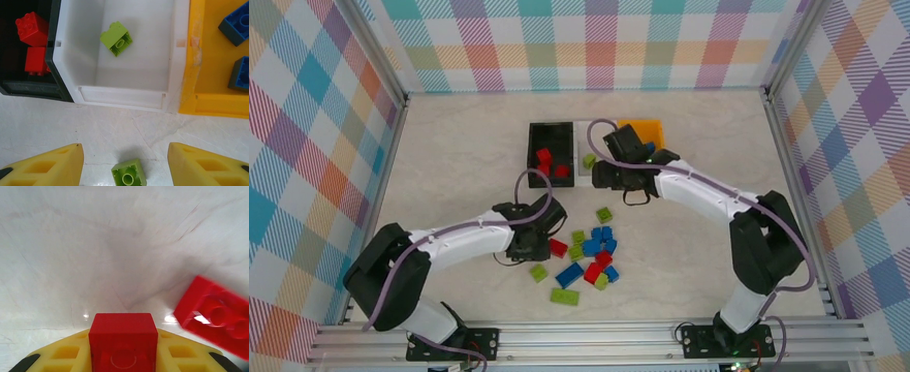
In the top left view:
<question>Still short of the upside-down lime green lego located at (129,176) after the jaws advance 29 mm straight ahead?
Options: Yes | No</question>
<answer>Yes</answer>
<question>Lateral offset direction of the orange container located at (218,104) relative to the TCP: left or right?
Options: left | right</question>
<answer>right</answer>
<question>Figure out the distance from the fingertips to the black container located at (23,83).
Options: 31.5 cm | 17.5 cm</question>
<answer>17.5 cm</answer>
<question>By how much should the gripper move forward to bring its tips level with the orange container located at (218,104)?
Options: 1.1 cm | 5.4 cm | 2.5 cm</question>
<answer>5.4 cm</answer>
